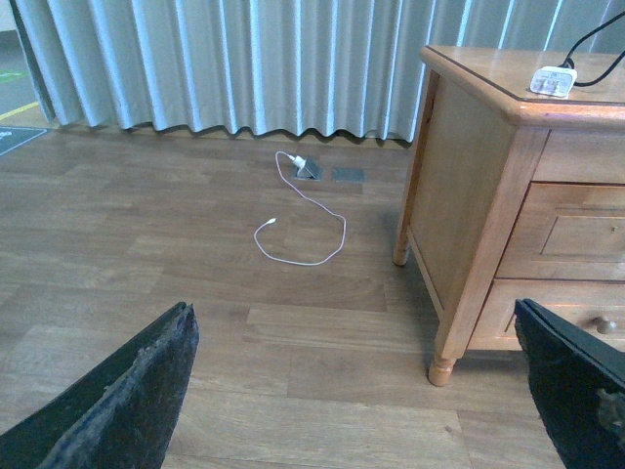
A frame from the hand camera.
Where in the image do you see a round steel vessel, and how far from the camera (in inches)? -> round steel vessel not visible
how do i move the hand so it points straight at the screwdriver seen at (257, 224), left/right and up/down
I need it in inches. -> not in the image
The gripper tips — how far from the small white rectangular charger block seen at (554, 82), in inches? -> 17.4
